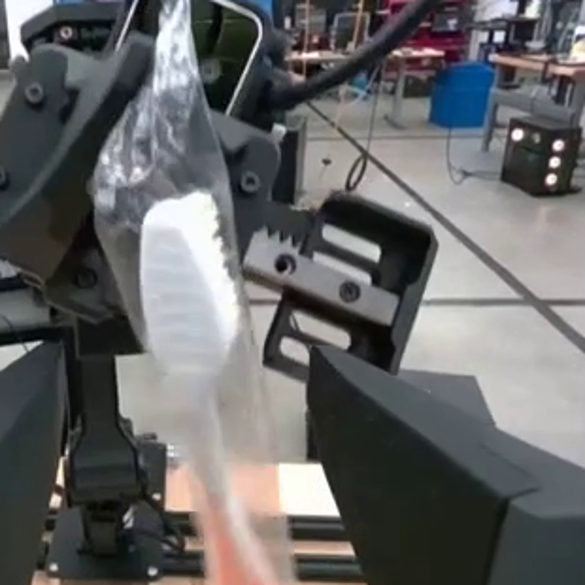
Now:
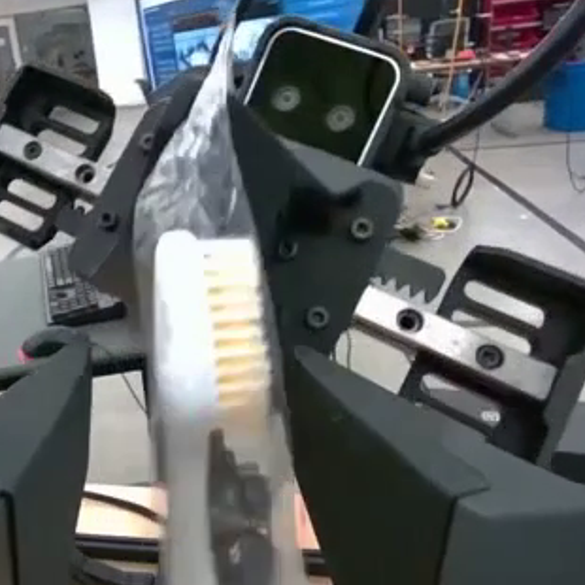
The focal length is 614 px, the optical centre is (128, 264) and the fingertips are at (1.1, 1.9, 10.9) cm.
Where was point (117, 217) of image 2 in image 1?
[8, 175]
